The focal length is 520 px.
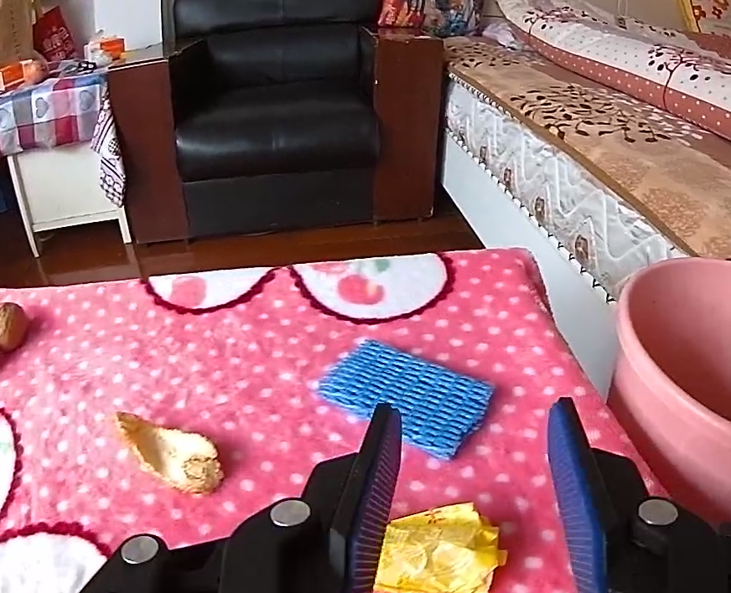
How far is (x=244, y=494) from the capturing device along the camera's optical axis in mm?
251

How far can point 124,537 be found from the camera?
0.23 m

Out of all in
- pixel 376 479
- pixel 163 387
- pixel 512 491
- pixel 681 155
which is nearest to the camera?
pixel 376 479

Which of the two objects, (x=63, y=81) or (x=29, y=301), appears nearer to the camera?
(x=29, y=301)

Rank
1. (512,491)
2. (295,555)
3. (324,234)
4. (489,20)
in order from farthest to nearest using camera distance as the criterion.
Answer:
(489,20)
(324,234)
(512,491)
(295,555)

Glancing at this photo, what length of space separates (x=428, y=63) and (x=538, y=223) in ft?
2.01

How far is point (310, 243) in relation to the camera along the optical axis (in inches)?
56.73

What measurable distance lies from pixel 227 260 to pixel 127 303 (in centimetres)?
105.1

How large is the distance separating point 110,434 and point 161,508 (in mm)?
67

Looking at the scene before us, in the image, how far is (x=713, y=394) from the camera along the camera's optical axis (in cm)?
39.2

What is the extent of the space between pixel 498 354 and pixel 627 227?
42.4 centimetres

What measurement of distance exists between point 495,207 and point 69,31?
6.027 feet

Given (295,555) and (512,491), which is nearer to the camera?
(295,555)

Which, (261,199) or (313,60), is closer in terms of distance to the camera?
(261,199)

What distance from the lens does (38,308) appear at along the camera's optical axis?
0.37 m

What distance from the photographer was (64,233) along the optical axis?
1576mm

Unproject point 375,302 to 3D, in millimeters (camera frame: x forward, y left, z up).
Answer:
(375, -8, -5)

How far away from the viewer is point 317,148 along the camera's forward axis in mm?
1331

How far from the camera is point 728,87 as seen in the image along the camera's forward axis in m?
0.65

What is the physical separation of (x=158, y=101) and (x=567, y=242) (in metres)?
1.07

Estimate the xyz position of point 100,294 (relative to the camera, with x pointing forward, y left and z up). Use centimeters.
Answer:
(37.5, 21.4, 0.0)

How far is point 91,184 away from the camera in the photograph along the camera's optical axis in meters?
1.36

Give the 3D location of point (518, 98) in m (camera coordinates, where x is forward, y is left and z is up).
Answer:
(0.938, -0.291, 0.395)
